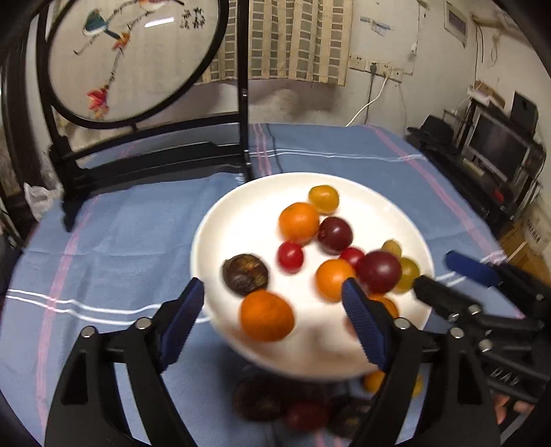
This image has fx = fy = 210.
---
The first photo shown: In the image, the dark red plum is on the right.
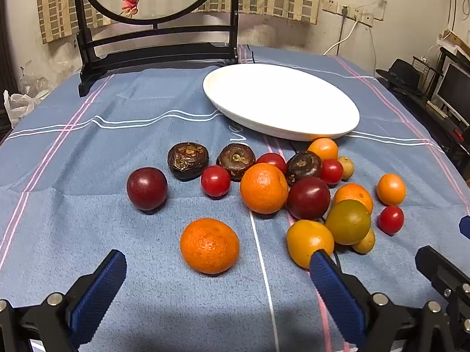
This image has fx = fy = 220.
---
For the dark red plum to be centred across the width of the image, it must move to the right.
